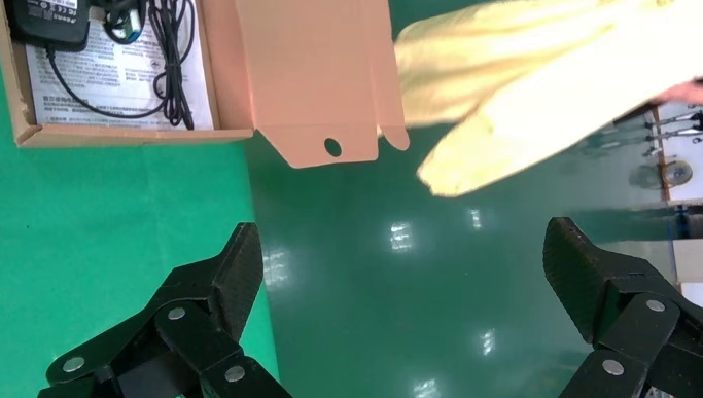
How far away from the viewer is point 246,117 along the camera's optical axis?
434 mm

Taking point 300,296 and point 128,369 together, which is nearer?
point 128,369

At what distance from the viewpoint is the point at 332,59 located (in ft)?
1.634

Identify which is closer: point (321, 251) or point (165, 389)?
point (165, 389)

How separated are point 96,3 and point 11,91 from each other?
0.345 feet

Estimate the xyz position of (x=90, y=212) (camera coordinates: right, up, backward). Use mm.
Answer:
(-215, -11, -379)

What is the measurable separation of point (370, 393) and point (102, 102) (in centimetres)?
49.6

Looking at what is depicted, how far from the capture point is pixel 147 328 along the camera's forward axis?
100mm

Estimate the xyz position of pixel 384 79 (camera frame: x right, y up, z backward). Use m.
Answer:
(0.041, 0.146, -0.552)

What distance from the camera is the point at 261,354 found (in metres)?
0.490

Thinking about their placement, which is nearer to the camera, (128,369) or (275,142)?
(128,369)

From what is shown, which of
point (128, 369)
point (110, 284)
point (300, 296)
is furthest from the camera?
point (300, 296)

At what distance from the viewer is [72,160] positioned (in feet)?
1.228

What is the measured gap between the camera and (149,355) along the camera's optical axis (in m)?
0.095

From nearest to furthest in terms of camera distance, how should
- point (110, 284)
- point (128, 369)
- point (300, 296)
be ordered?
point (128, 369) → point (110, 284) → point (300, 296)

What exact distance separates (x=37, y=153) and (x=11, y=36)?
8.7 cm

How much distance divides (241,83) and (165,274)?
0.192 m

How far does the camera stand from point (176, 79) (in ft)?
1.428

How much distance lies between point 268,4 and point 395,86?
18.6 cm

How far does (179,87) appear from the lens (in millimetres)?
436

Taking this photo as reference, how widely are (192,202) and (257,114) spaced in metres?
0.109

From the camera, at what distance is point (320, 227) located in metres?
0.583

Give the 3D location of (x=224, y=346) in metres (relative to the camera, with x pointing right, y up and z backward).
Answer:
(-0.025, -0.029, -0.089)
